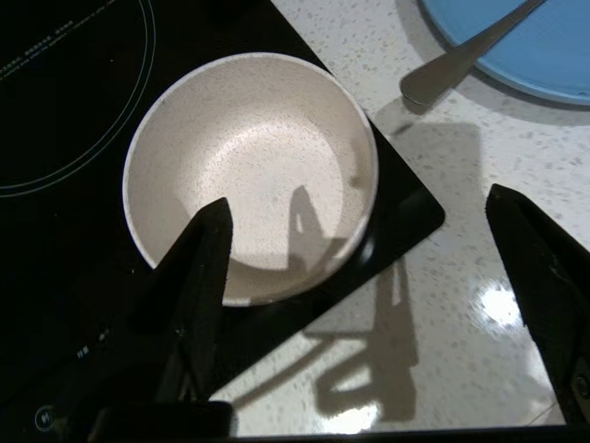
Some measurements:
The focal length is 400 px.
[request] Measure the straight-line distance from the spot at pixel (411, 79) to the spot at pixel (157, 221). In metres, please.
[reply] approx. 0.139 m
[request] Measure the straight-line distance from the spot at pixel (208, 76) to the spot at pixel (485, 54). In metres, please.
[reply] approx. 0.146 m
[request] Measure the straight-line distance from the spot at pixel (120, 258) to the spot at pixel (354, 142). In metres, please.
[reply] approx. 0.148 m
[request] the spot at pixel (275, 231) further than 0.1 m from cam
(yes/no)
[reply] yes
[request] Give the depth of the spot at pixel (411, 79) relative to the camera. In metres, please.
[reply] approx. 0.191 m
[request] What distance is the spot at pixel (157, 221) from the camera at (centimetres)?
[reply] approx. 19.8 cm
